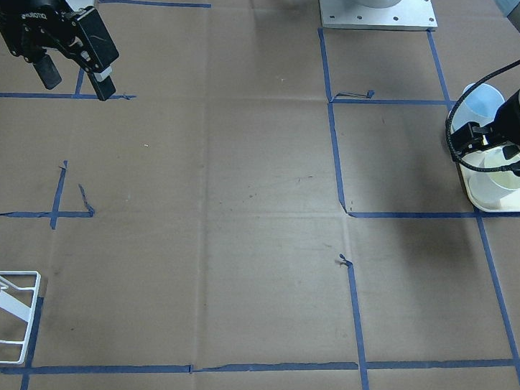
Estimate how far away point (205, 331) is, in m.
0.761
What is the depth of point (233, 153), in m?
0.913
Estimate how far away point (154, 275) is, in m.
0.798
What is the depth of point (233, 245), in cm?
82.9
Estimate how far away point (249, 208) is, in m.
0.863
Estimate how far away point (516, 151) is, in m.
0.804
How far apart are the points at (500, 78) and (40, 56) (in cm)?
88.6
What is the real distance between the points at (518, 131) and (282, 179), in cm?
38.1
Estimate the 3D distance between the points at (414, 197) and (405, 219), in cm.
4.8
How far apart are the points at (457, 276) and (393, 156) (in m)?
0.233
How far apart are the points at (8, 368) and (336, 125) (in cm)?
67.0
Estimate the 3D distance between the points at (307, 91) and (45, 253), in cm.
55.6
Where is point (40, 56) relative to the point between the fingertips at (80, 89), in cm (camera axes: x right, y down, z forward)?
-4.6, -3.8, -0.2
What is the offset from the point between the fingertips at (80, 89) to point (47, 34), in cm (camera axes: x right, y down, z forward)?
-0.9, -4.9, -7.6
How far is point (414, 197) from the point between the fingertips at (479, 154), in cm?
13.3
